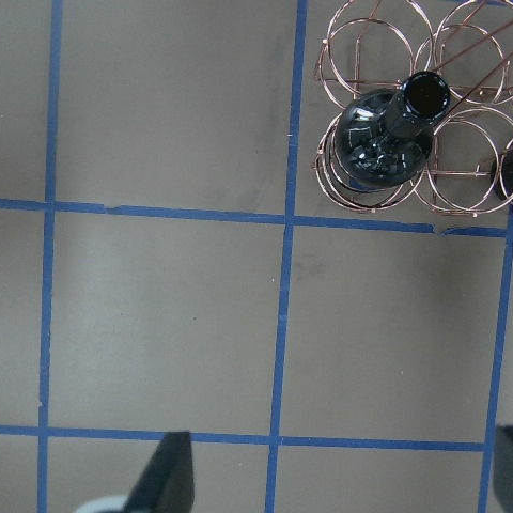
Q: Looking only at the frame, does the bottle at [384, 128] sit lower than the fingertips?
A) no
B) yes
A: A) no
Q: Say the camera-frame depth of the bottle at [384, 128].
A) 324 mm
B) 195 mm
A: A) 324 mm
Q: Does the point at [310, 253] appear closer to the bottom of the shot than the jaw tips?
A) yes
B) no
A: B) no
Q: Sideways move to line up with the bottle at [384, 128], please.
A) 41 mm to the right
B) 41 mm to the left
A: A) 41 mm to the right
